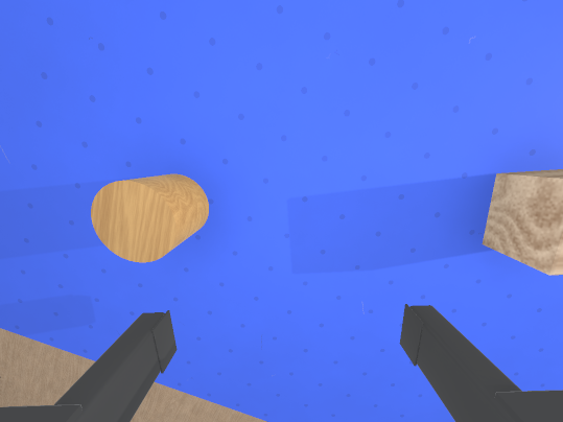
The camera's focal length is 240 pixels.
Question: Report the cylinder at x=148, y=215's offset above or below the gripper's aim line in the tool frame.
1) 49 millimetres down
2) 49 millimetres up
Answer: 2) 49 millimetres up

Question: Report the cube at x=559, y=219's offset above or below the gripper's aim line in the tool frame.
1) 48 millimetres down
2) 48 millimetres up
Answer: 2) 48 millimetres up

Question: Report the spot at x=507, y=347's offset above or below the gripper's aim line in the tool frame.
1) 74 millimetres down
2) 74 millimetres up
Answer: 1) 74 millimetres down

